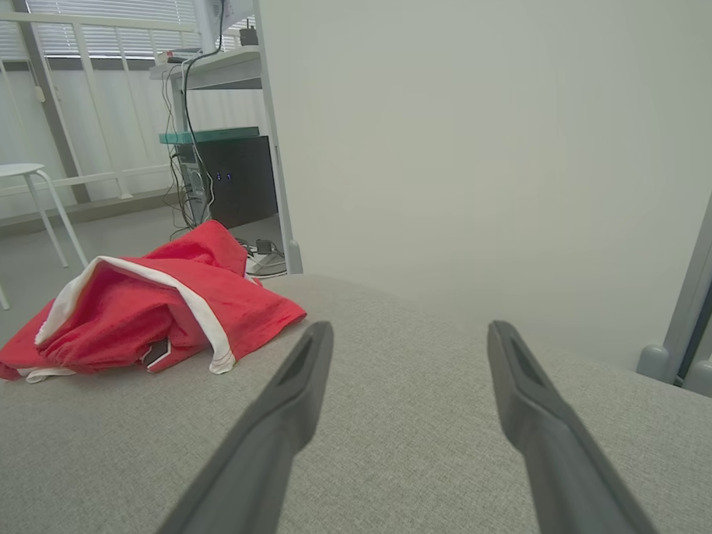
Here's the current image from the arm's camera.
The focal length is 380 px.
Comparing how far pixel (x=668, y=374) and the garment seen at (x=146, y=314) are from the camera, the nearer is the garment seen at (x=146, y=314).
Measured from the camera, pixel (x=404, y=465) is two hundred forty-nine millimetres away.
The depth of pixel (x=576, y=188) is five hundred ninety-eight millimetres.
